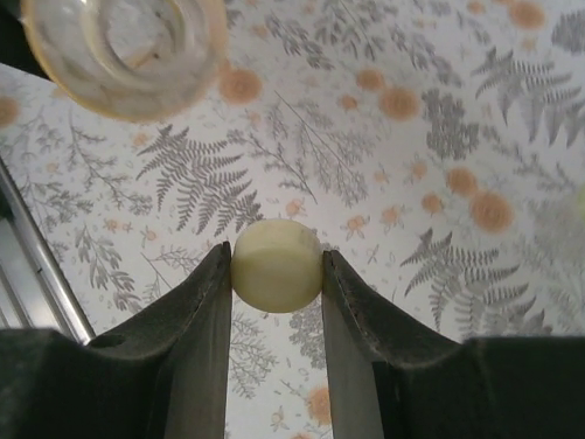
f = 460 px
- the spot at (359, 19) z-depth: 20.7 inches
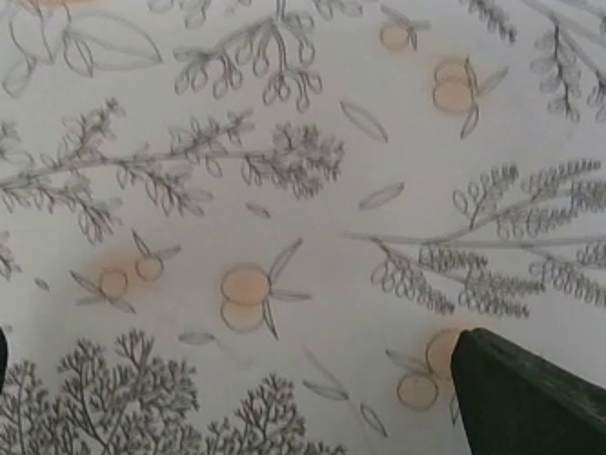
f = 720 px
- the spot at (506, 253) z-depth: 6.4 inches
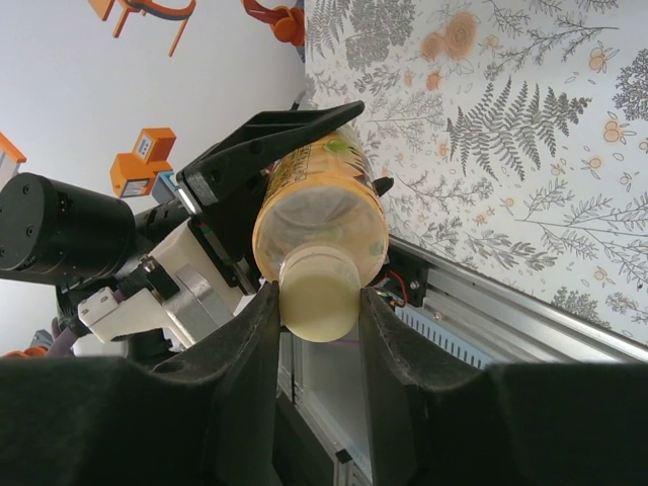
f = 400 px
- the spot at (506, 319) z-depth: 17.2 inches
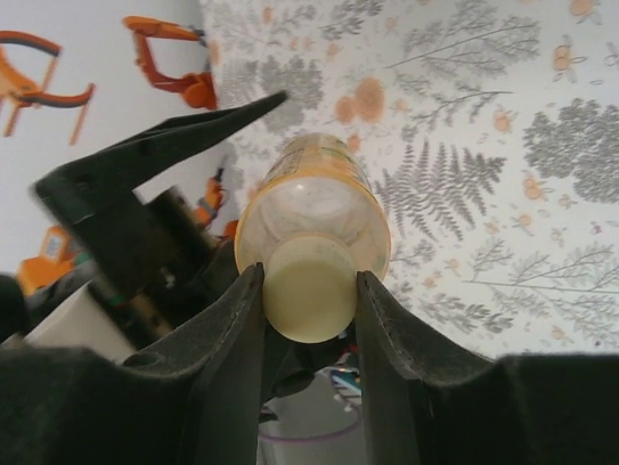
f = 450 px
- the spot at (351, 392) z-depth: 25.4 inches
